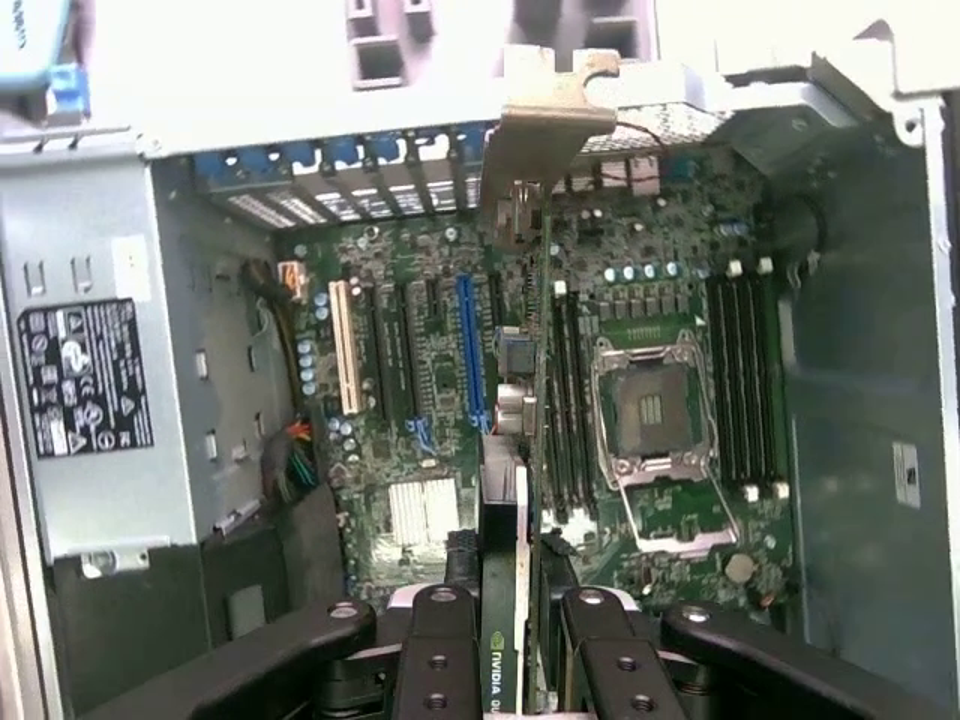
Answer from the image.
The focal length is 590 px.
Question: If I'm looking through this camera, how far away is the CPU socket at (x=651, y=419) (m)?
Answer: 0.395 meters from the camera.

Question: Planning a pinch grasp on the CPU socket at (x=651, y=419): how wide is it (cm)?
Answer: About 7.6 centimeters across.

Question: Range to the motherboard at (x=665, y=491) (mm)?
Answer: Looks like 398 millimeters.

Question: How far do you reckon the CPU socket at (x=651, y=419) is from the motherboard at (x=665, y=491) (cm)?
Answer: Close to 5.0 centimeters.

